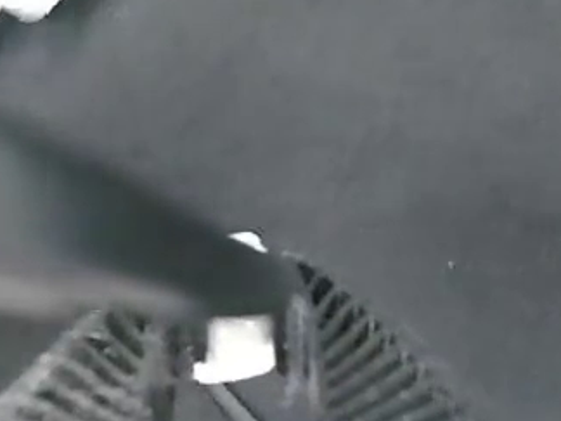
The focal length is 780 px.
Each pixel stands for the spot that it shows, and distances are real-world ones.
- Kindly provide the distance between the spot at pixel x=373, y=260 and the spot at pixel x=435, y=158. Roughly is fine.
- 36 mm
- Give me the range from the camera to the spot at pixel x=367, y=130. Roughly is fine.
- 232 mm
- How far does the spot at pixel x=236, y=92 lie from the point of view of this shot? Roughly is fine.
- 231 mm
